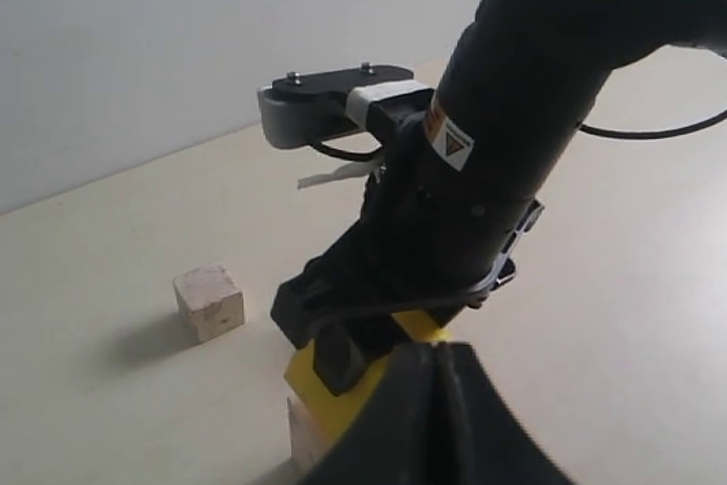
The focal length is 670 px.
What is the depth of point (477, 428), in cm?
8.7
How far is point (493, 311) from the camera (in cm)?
57.9
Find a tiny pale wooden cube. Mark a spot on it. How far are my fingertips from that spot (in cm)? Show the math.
Where the fingertips would meet: at (442, 392), depth: about 12.0 cm
Tiny pale wooden cube: at (210, 299), depth: about 50.7 cm
Forward = object depth - fingertip depth = 50.7 - 12.0 = 38.7 cm
Right of the fingertips: about -16.9 cm
Down from the fingertips: about 3.3 cm
Total distance = sqrt(forward^2 + right^2 + down^2) = sqrt(38.7^2 + (-16.9)^2 + 3.3^2) = 42.4 cm
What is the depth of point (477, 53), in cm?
25.6
